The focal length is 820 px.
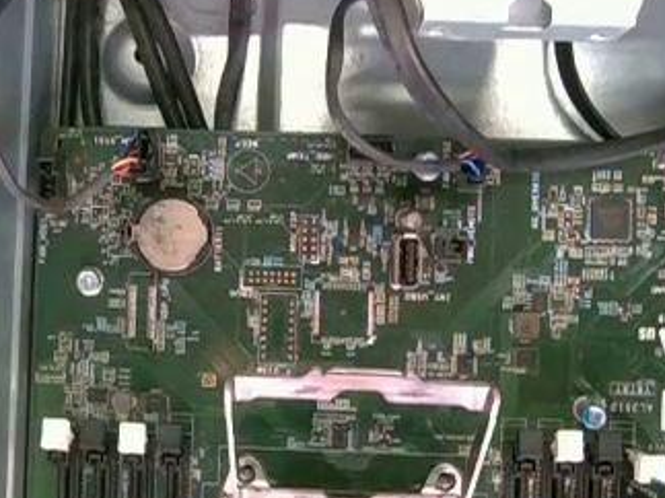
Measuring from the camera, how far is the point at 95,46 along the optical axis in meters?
0.246

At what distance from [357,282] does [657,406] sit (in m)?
0.091

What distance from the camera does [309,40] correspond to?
0.246 metres

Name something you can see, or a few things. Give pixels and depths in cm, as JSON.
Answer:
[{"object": "cpu cover", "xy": [357, 445], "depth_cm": 23.0}]

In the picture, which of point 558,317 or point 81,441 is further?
point 558,317

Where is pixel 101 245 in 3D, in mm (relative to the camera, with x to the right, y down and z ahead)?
(-66, -1, 230)

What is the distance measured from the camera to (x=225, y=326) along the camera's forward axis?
0.230 m

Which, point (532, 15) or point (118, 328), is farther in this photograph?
point (118, 328)

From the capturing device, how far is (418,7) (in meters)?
0.151

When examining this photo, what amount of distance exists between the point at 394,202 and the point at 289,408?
6.5 cm

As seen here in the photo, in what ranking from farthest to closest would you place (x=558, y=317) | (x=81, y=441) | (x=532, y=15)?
(x=558, y=317), (x=81, y=441), (x=532, y=15)

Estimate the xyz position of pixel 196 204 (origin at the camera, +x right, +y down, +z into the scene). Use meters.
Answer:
(-0.038, -0.012, 0.226)

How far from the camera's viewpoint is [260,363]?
0.230m

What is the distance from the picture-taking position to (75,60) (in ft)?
0.799

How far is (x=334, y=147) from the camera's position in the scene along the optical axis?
231mm

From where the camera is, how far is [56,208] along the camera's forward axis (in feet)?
0.699

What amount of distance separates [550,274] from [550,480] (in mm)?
57

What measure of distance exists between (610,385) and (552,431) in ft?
0.068
